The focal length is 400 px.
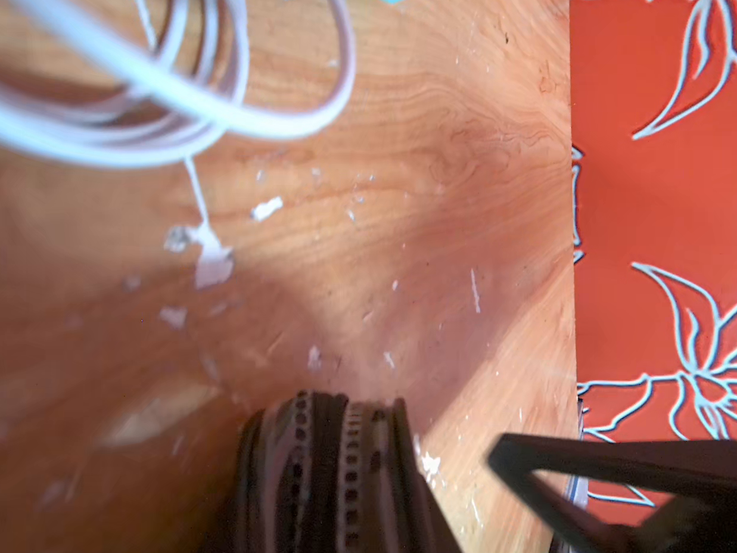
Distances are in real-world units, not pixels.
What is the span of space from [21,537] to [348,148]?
0.113 m

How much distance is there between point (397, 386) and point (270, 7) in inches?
4.88

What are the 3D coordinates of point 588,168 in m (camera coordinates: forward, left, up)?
(0.603, -0.315, 0.147)

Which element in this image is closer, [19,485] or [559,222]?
[19,485]

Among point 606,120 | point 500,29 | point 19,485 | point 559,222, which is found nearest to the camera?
point 19,485

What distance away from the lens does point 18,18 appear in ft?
0.182

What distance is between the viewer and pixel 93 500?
6.6cm

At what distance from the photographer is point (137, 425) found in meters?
0.072

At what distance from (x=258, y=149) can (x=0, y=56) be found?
1.98 inches

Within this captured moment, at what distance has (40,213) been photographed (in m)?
0.059

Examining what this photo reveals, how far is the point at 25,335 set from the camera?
59 mm

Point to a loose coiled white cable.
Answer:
(130, 125)

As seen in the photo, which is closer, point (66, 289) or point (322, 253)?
point (66, 289)

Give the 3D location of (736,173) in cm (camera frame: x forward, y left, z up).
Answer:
(52.3, -44.7, 11.9)

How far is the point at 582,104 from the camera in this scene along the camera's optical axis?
0.590m

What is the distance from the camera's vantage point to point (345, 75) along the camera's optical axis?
0.413ft

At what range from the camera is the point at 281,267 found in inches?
4.10

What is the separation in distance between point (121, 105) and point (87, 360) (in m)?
0.043
